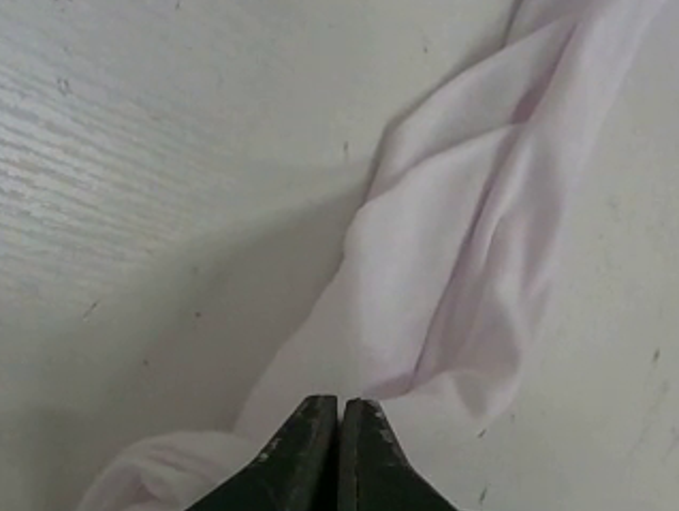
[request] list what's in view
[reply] pale pink cloth, whitish surface, dark gripper fingers
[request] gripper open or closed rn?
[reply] closed, or very nearly
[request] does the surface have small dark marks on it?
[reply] Yes, there are small dark specks and scratches scattered across it.
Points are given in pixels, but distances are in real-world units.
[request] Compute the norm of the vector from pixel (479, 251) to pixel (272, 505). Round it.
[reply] 20 cm
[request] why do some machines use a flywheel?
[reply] It stores rotational energy and smooths out changes in speed.
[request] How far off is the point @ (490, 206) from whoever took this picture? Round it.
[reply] 28 cm
